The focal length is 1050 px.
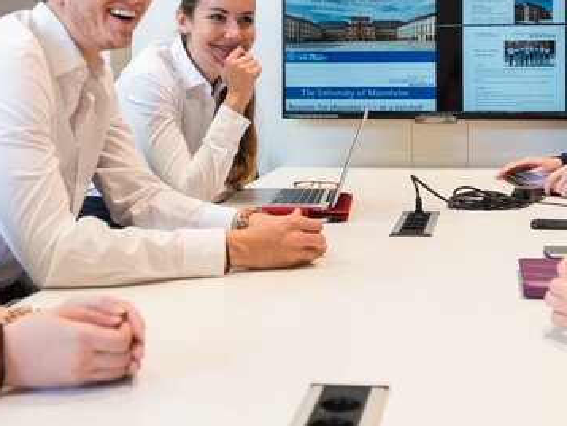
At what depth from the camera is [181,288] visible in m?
1.81

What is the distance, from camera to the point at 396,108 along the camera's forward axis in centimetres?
432

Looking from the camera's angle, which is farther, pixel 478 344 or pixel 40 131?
pixel 40 131

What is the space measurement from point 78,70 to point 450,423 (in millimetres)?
1388

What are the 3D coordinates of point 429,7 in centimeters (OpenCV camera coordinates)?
(59, -83, 425)

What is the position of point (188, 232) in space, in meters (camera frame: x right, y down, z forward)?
(-0.17, 0.04, 1.91)

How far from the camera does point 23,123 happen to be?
186 cm

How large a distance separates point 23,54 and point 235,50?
1299 millimetres

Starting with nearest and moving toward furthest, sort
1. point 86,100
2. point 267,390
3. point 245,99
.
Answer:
point 267,390
point 86,100
point 245,99

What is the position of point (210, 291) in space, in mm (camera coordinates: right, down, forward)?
(-122, 132, 1780)

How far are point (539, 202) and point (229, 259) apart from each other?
138cm

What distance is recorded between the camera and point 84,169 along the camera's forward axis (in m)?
2.38

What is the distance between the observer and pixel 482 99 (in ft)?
14.0

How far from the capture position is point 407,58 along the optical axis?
14.0 ft

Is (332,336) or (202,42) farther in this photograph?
(202,42)

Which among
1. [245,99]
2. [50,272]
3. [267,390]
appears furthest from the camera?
[245,99]

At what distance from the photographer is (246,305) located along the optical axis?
5.45ft

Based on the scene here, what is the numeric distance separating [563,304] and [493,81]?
293cm

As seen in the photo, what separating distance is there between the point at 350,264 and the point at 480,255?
284mm

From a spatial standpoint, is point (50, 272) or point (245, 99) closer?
point (50, 272)

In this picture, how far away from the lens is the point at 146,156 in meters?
3.10

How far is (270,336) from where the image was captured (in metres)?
1.46

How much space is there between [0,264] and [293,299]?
28.5 inches
